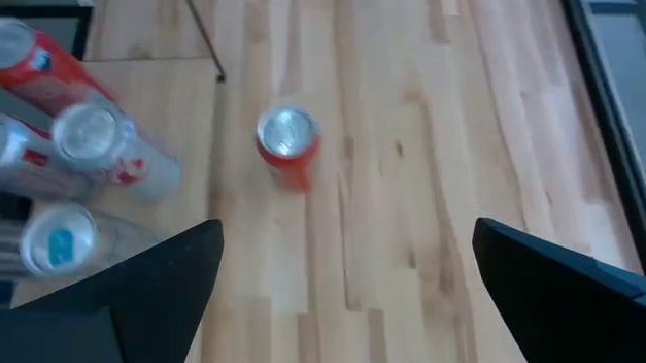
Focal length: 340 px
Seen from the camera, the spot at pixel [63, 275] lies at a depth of 24 cm.
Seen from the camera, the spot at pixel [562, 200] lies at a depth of 43 cm.
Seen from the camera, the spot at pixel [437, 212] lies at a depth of 43 cm.
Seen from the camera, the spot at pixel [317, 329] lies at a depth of 39 cm.
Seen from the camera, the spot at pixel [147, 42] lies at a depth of 50 cm.
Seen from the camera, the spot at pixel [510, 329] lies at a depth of 9 cm.
